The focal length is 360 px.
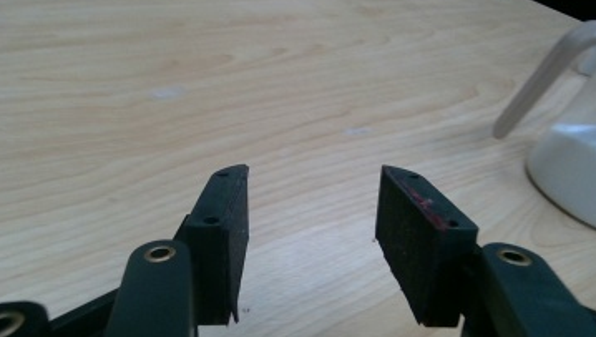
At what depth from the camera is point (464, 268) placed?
0.07 meters

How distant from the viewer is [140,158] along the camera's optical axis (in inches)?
7.36

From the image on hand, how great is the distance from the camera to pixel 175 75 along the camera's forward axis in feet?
0.82

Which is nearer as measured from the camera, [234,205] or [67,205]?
[234,205]

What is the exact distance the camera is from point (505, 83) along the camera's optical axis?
32.8 centimetres

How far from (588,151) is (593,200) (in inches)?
1.06

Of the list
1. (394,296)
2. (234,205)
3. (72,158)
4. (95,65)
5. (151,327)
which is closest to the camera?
(151,327)

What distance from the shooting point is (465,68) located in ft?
1.11

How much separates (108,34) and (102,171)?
15.6 centimetres

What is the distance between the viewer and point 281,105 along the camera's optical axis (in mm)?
244

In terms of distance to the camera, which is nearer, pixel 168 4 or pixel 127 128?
pixel 127 128

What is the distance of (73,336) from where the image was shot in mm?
59

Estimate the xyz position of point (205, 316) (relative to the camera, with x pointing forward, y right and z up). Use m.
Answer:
(0.077, -0.020, -0.032)

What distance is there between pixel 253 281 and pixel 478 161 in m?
0.17

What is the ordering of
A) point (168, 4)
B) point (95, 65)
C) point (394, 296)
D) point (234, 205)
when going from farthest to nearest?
point (168, 4) > point (95, 65) > point (394, 296) > point (234, 205)

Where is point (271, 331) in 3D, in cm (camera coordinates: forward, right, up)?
(13.5, -1.0, -6.2)

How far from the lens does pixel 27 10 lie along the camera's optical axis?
0.28 metres

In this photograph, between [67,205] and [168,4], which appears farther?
[168,4]

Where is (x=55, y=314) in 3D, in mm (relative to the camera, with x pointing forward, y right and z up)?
(125, -88, -53)

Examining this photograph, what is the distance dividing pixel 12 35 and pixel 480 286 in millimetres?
326

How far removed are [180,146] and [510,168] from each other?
0.21 m

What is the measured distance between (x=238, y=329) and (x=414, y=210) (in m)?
0.09

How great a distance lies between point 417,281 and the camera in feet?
0.27
